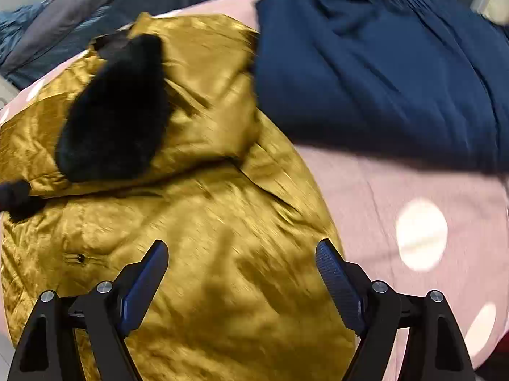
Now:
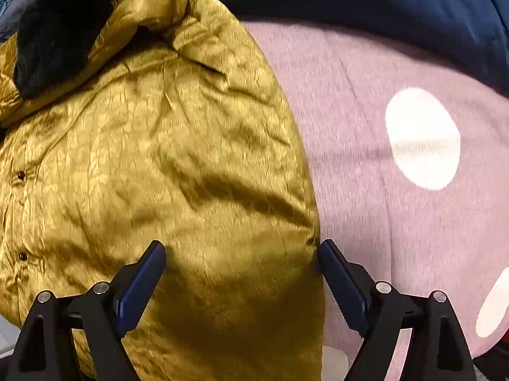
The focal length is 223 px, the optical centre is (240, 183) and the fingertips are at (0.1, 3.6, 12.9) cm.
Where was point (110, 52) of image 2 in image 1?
[180, 168]
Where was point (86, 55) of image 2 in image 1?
[148, 161]
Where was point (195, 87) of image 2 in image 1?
[268, 216]
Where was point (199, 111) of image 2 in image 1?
[275, 239]
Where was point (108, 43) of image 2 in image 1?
[180, 161]
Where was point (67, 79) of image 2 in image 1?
[126, 179]
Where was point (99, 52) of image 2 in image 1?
[169, 166]
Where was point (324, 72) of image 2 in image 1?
[357, 196]
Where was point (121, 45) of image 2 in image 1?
[193, 165]
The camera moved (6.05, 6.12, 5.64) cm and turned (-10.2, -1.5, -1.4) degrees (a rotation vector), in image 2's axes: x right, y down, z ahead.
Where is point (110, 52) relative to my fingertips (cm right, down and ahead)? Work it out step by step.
Match in image 1: (180, 168)
Lens distortion: too large to triangulate
Estimated depth ≈ 14.8 cm
Right of the camera ≈ -11.6 cm
Down from the camera ≈ -11.7 cm
Offset = (right, down, depth) − fingertips = (-11.6, -11.7, 14.8) − (0.1, 3.6, 12.9) = (-11.7, -15.3, 1.9) cm
Is that point where the fingertips would close? no
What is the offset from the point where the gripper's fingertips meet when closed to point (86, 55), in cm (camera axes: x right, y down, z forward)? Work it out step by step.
Match in image 1: (148, 161)
Lens distortion: too large to triangulate
Estimated depth ≈ 13.9 cm
Right of the camera ≈ -13.9 cm
Down from the camera ≈ -11.6 cm
Offset = (right, down, depth) − fingertips = (-13.9, -11.6, 13.9) − (0.1, 3.6, 12.9) = (-14.0, -15.2, 1.0) cm
Is that point where the fingertips would close? no
